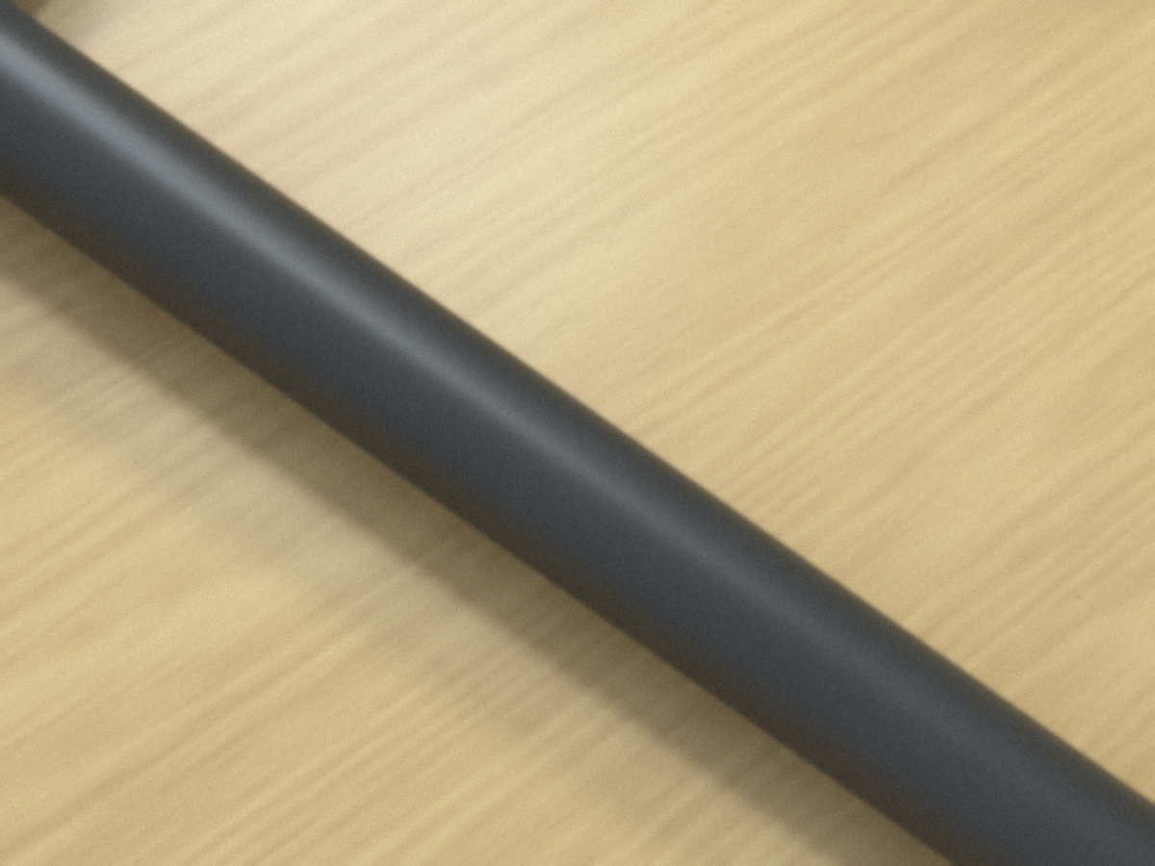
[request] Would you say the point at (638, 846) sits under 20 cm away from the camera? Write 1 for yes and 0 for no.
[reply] 0
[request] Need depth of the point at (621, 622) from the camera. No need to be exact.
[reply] 30 cm
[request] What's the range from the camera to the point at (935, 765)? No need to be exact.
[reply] 30 cm
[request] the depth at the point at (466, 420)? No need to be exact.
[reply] 30 cm
